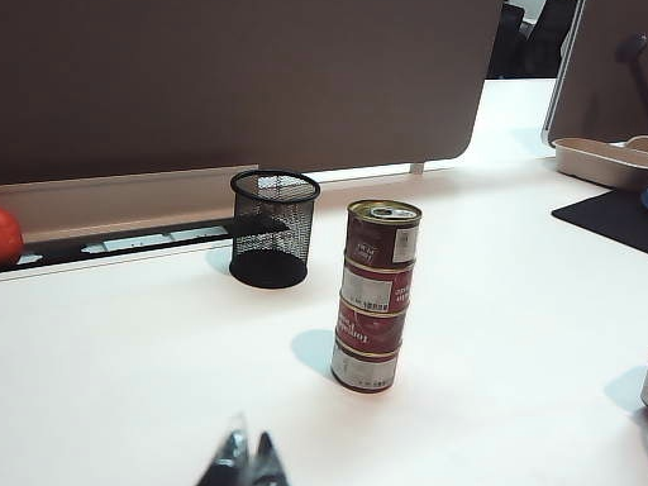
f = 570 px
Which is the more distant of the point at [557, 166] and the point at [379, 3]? The point at [557, 166].
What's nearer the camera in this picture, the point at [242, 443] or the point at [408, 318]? The point at [242, 443].
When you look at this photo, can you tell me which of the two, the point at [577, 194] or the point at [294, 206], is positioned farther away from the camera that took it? The point at [577, 194].
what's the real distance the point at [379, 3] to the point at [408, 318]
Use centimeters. 46.1cm.
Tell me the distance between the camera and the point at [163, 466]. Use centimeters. 36.7cm.
